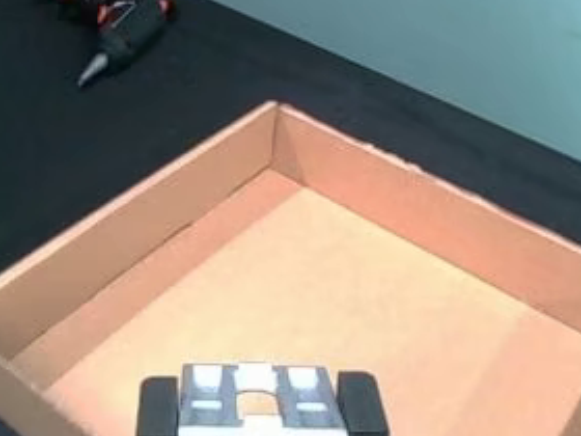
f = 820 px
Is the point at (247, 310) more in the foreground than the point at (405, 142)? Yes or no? Yes
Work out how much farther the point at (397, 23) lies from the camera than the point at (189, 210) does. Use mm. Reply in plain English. Roughly 447 mm farther from the camera.
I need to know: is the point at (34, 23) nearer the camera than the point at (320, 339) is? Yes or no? No
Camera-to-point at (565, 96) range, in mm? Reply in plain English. About 768 mm from the camera.
